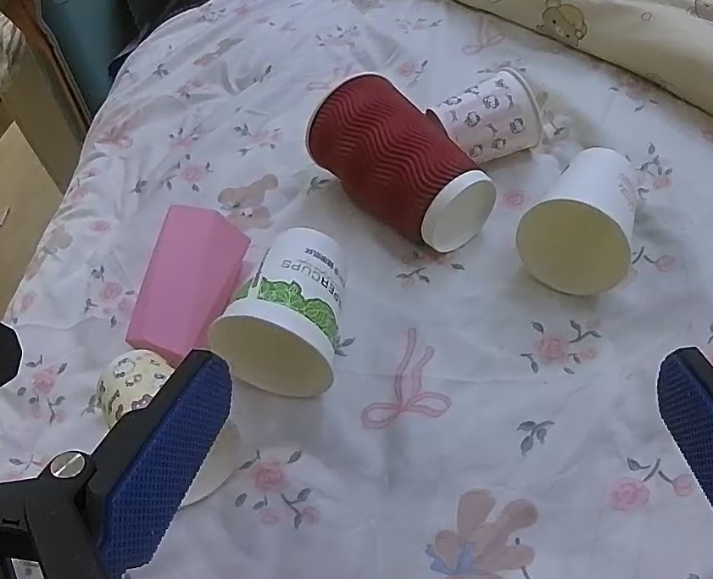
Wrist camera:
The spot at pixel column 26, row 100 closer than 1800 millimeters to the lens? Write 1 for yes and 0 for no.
1
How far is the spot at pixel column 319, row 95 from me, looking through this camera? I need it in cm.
roughly 49.4 centimeters
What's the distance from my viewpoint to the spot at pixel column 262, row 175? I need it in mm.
roughly 437 millimeters
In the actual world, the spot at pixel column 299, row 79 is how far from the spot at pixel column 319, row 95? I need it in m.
roughly 0.042 meters
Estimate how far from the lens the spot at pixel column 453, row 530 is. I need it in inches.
roughly 9.4 inches
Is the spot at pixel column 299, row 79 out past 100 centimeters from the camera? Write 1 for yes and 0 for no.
0
